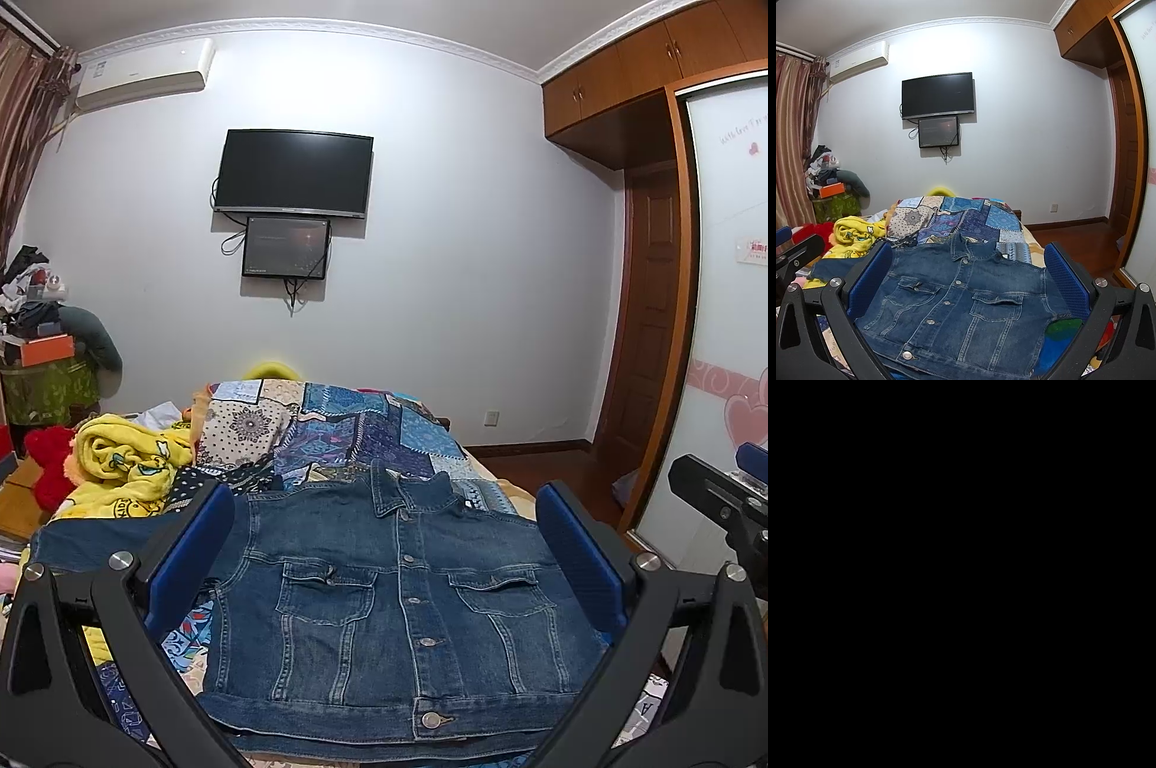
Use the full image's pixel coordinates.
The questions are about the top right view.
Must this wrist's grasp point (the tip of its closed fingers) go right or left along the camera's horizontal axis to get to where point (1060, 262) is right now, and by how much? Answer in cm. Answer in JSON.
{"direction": "right", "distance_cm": 5.1}

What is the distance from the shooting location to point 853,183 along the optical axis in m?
1.618

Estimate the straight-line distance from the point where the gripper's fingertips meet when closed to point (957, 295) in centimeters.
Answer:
37.9

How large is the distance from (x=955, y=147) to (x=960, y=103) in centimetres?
43.4

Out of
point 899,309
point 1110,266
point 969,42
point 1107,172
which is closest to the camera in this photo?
point 899,309

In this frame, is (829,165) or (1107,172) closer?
(829,165)

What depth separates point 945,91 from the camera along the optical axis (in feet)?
5.068

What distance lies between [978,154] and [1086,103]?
1439 millimetres

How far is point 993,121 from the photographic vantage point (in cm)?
166.5

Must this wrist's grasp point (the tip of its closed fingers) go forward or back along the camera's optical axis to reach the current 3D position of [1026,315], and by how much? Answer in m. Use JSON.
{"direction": "forward", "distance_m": 0.187}

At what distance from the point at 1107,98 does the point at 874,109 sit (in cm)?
280.0

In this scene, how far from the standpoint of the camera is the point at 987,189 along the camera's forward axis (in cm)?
183.3

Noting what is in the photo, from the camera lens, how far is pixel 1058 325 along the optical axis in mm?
257

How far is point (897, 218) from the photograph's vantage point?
35.33 inches

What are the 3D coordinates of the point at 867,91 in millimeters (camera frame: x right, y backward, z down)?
(-1098, -1592, -1105)

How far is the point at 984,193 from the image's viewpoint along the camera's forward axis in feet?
6.047

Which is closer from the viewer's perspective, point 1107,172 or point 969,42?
point 969,42

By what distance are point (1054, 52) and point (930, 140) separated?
1.764 metres

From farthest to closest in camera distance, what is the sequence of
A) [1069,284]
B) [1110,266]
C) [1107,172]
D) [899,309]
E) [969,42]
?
1. [1107,172]
2. [969,42]
3. [1110,266]
4. [899,309]
5. [1069,284]

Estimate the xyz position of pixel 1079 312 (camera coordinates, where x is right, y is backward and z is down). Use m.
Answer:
(0.053, -0.057, 0.057)

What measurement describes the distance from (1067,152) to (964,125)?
1.147 m

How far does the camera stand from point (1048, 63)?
4.850ft

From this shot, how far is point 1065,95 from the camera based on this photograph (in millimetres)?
1563

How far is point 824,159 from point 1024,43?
8.345ft

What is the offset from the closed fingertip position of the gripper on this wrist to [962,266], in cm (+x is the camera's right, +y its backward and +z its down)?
(-1.3, -42.0, 21.0)

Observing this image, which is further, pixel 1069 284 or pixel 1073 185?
pixel 1073 185

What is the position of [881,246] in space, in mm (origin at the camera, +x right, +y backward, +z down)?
(-49, -93, 33)
